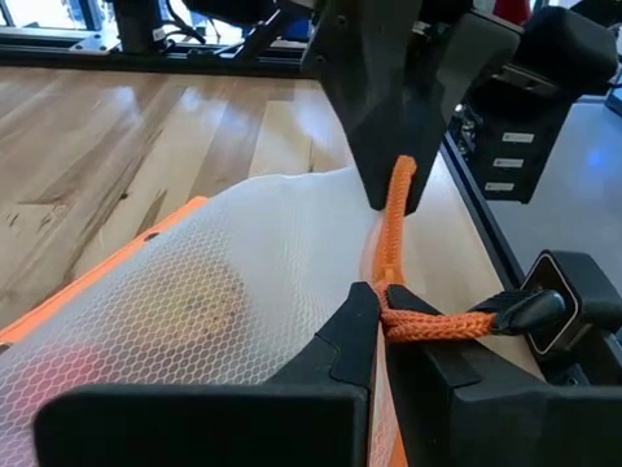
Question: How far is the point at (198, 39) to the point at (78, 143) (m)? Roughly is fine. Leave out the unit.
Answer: 0.29

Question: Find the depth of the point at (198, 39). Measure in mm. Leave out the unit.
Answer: 627

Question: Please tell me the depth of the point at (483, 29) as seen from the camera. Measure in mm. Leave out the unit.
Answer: 163

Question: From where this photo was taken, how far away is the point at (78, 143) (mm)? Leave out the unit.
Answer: 419

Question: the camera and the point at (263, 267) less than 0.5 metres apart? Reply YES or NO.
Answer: YES

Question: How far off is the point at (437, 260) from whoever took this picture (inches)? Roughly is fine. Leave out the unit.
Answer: 12

